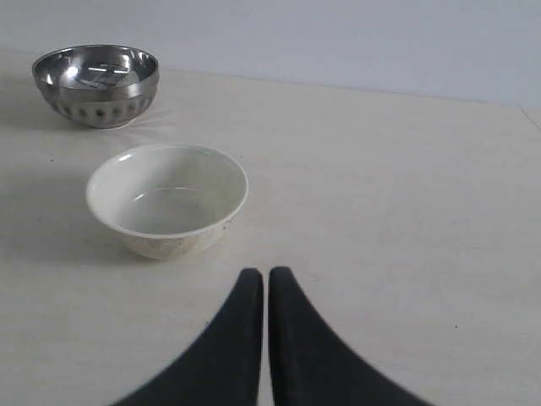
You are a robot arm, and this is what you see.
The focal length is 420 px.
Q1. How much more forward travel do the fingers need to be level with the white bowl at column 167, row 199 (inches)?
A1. 10.6

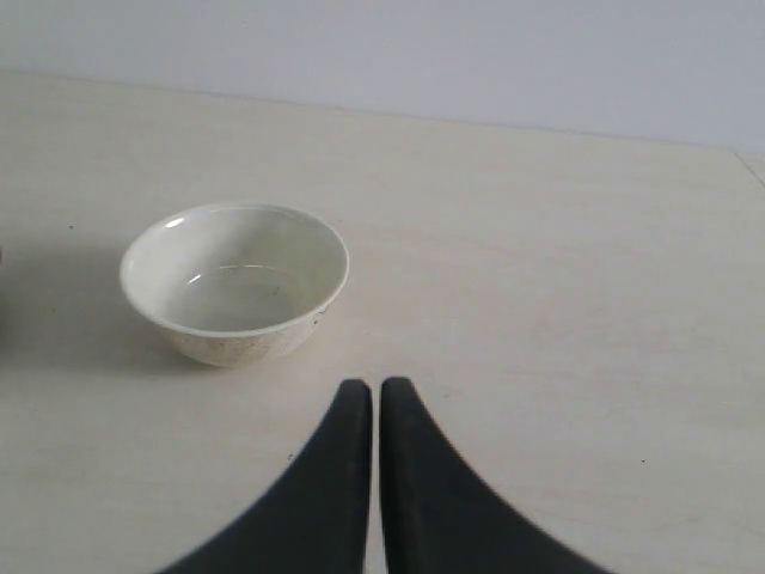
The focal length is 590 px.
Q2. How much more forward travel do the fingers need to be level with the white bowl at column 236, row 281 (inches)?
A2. 10.6

